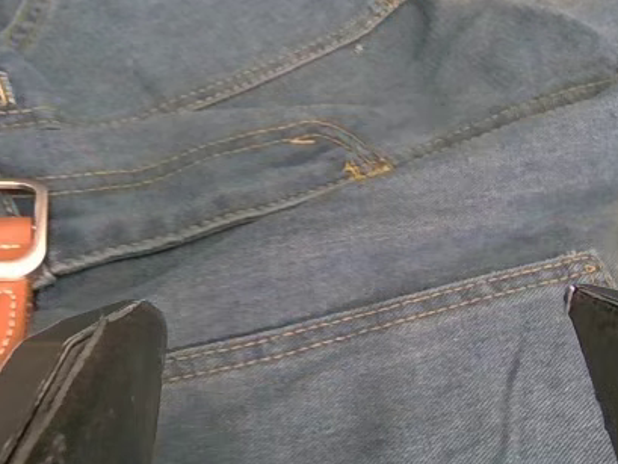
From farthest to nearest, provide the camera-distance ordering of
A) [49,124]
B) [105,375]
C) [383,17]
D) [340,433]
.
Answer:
[383,17] > [49,124] > [340,433] > [105,375]

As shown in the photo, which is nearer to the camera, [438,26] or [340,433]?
[340,433]

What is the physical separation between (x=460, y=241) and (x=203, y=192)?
0.096 m

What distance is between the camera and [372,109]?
0.832ft

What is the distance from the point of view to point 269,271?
199mm

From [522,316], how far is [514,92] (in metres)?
0.103

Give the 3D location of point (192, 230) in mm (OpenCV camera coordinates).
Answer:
(-41, 0, 211)

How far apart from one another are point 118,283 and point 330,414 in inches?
3.16

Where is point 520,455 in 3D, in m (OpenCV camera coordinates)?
(0.067, 0.071, 0.183)

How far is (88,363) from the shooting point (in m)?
0.070

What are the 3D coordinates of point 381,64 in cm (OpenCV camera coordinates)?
(3.3, -7.6, 27.3)

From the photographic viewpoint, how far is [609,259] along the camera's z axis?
220 millimetres

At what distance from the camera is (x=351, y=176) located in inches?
9.08

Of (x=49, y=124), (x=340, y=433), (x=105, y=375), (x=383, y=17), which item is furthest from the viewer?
(x=383, y=17)

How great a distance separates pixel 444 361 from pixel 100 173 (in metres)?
0.139

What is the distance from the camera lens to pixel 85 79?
254mm

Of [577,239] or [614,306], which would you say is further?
[577,239]

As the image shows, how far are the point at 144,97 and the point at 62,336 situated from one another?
197 mm

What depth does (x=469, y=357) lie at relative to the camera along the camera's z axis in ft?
0.647

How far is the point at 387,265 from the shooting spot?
20.7 cm

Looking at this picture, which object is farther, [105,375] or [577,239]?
[577,239]

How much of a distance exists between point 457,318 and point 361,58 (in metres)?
0.134

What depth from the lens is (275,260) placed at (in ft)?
0.660
